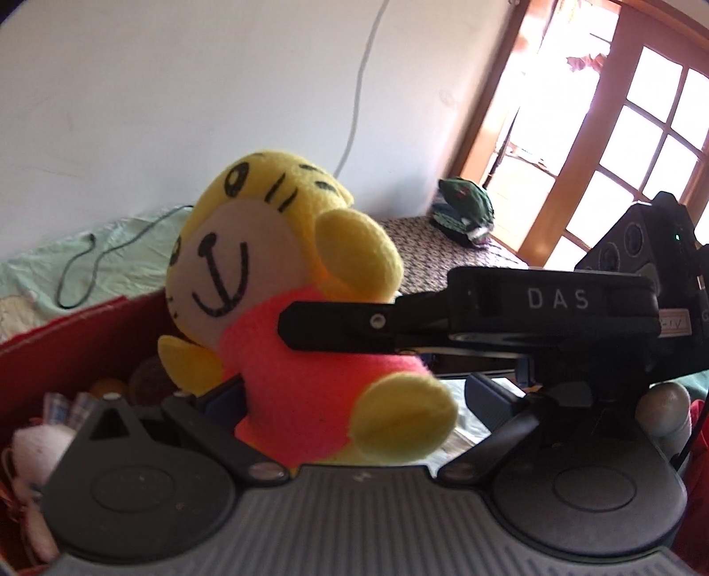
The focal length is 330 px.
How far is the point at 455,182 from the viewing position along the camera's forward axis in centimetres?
120.6

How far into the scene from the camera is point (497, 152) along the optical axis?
1.522 metres

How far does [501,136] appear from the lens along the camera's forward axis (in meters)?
1.461

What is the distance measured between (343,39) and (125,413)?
0.878m

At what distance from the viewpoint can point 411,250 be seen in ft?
3.481

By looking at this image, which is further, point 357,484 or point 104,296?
point 104,296

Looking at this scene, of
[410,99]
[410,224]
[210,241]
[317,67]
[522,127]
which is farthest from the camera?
[522,127]

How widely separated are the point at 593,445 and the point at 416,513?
4.8 cm

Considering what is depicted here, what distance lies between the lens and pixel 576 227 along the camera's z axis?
1268 millimetres

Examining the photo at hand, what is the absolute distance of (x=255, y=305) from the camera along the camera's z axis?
0.423 feet

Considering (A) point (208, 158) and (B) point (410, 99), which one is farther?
(B) point (410, 99)

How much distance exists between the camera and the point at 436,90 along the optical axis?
1.006 m

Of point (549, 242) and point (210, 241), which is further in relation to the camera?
point (549, 242)

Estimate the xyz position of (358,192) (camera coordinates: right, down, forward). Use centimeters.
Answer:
(-2.6, -34.3, 107.9)

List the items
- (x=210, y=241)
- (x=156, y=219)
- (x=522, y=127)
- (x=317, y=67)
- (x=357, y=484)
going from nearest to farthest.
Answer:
(x=357, y=484) → (x=210, y=241) → (x=156, y=219) → (x=317, y=67) → (x=522, y=127)

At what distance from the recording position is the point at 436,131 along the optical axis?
116.4cm

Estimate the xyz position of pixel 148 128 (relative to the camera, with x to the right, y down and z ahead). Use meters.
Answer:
(-0.413, -0.315, 0.466)

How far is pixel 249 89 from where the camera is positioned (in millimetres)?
578

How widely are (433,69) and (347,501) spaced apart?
1.214 meters

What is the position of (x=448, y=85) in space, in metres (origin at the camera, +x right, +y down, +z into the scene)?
(0.305, -0.782, 1.030)

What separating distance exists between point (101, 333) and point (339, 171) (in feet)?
2.761

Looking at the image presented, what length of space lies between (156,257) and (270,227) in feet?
1.603

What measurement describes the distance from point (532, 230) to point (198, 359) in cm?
153.8
